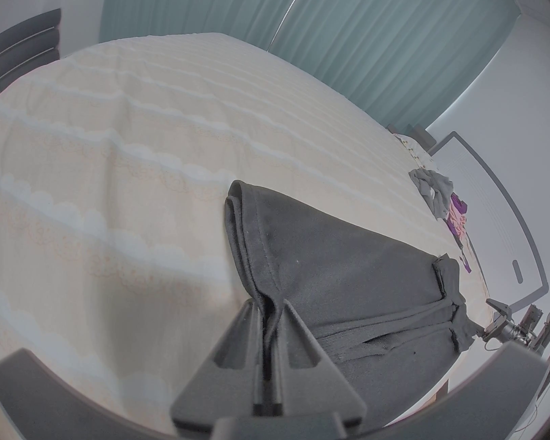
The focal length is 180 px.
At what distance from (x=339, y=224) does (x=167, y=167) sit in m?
0.173

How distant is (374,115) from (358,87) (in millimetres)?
344

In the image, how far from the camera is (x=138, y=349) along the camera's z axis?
6.5 cm

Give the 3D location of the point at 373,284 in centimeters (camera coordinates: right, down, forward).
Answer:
(10.4, 6.9, 16.8)

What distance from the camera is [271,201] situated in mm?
140

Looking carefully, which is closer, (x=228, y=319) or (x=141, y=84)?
(x=228, y=319)

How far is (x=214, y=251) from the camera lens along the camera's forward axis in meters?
0.115

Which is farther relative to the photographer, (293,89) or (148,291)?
(293,89)

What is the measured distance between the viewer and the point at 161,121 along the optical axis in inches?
5.74

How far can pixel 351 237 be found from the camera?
0.183m

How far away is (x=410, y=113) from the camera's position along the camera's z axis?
1.302 metres

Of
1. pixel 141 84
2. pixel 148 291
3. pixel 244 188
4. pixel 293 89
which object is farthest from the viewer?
pixel 293 89

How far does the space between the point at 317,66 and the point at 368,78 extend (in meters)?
0.449

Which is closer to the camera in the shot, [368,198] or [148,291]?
[148,291]

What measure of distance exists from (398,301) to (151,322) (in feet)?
0.788

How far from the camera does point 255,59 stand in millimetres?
521

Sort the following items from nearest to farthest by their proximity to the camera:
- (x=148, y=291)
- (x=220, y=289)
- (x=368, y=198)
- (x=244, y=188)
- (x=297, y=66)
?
(x=148, y=291) < (x=220, y=289) < (x=244, y=188) < (x=368, y=198) < (x=297, y=66)

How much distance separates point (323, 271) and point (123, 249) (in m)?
0.146

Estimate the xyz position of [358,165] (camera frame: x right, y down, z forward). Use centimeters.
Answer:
(17.2, -11.0, 33.3)

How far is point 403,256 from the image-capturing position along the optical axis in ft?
0.726

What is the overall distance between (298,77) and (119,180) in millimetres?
842

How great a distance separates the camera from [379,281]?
0.570ft

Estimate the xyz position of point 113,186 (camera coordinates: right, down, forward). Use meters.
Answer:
(-0.115, -0.023, 0.095)
